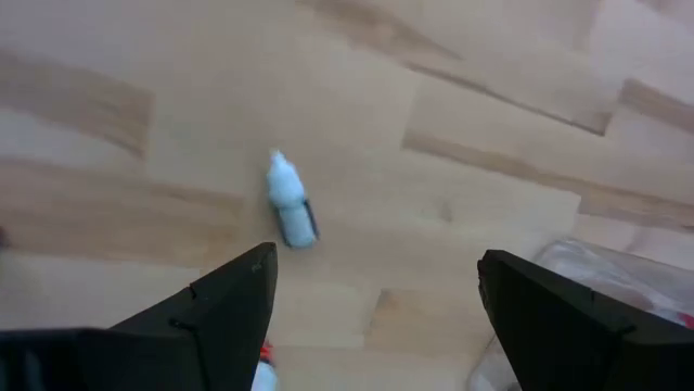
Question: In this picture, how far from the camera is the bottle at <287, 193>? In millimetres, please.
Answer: 177 mm.

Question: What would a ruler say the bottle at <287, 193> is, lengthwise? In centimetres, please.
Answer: around 5.2 cm

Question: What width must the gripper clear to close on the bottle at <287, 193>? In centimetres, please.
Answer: I'd say 1.7 cm.

